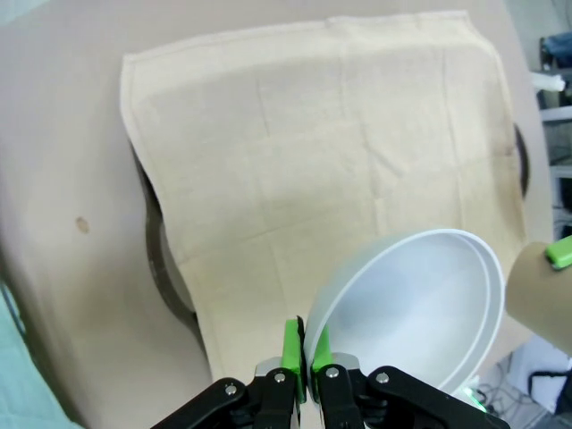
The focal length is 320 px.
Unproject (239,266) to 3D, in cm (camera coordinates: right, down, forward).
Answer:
(-3.6, 4.1, 28.7)

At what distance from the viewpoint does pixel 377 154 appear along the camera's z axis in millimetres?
316

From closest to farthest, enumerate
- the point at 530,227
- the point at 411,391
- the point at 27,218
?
the point at 411,391, the point at 27,218, the point at 530,227

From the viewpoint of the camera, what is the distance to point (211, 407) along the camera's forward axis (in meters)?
0.081

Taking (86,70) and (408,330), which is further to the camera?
(86,70)

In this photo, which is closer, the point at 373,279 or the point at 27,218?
the point at 373,279

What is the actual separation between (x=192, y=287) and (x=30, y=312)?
6.53 inches

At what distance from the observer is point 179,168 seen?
264 millimetres

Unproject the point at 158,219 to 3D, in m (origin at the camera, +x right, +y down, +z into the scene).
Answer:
(-0.104, -0.002, 0.266)

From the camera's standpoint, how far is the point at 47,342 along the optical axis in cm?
24.1

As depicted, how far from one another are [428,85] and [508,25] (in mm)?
264

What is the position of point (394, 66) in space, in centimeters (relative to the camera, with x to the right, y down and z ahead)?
(12.6, -17.0, 31.4)

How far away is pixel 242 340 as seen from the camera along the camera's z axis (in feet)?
0.961

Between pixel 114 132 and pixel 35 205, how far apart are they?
0.321ft

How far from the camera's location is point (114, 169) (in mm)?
250

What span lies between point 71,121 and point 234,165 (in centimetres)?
15.3

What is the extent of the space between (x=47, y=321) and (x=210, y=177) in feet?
0.686

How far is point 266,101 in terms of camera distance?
0.278m

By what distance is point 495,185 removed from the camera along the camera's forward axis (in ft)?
1.180

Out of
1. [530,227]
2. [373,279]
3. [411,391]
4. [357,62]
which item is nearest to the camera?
[411,391]

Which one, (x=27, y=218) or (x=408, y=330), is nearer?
(x=408, y=330)

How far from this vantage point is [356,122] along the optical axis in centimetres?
30.6

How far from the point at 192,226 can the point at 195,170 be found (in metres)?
0.048
